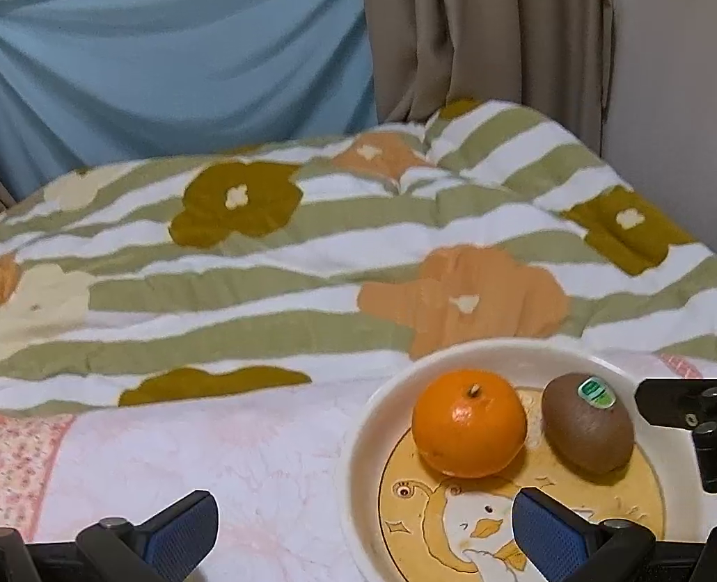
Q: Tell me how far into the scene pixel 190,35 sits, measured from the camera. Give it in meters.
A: 1.256 m.
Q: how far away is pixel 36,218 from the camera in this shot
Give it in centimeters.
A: 108.9 cm.
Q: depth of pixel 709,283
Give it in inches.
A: 24.3 in.
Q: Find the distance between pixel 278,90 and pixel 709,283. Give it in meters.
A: 1.183 m.
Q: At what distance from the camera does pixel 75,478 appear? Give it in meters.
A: 0.295 m.
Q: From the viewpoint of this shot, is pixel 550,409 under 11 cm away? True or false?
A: False.
